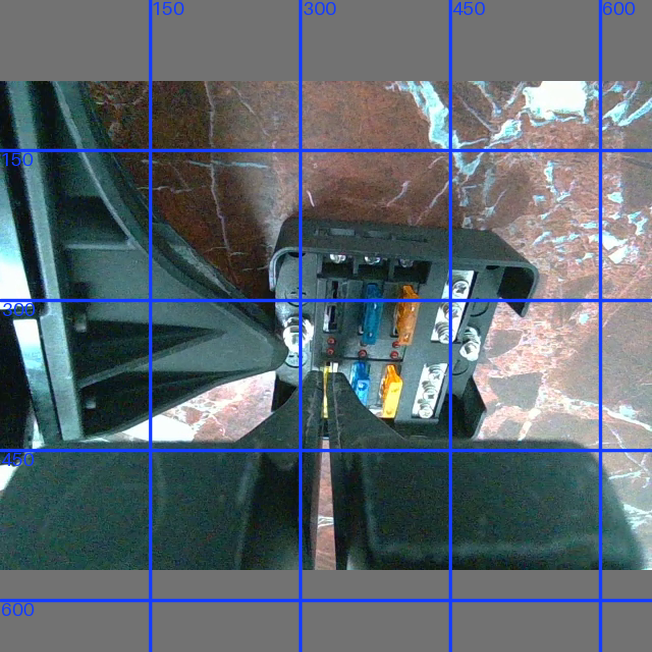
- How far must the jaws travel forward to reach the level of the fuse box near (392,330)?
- 12 mm
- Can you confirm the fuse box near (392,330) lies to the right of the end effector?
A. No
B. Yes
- B
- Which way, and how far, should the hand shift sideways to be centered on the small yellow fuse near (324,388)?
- right: 4 mm
